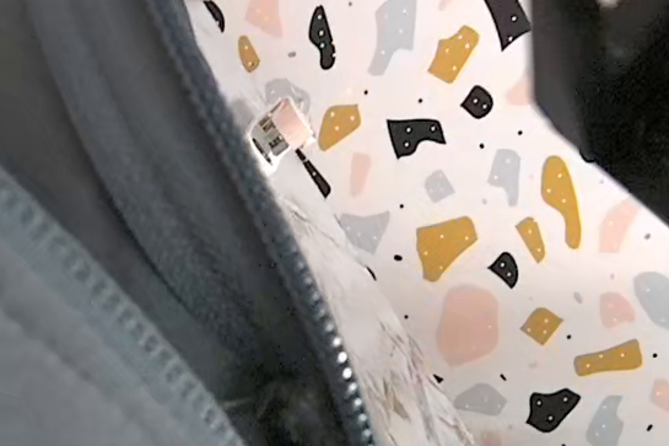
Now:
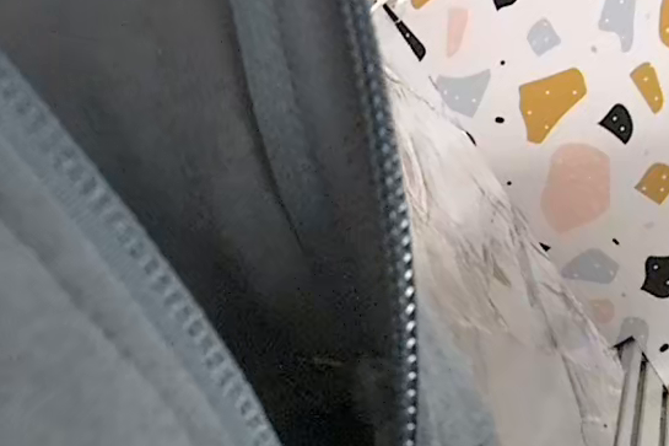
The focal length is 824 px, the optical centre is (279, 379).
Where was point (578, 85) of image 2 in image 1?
[470, 232]
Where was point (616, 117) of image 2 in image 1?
[503, 263]
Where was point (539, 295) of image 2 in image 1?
[434, 428]
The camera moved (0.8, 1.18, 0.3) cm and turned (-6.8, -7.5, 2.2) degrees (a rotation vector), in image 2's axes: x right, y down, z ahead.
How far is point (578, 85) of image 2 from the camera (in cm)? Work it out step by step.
Match in image 1: (470, 232)
Lens distortion: small, but non-square pixels can throw off triangulation
Depth ≈ 61.8 cm
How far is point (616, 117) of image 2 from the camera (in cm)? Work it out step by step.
Match in image 1: (503, 263)
Lens distortion: small, but non-square pixels can throw off triangulation
Depth ≈ 61.7 cm
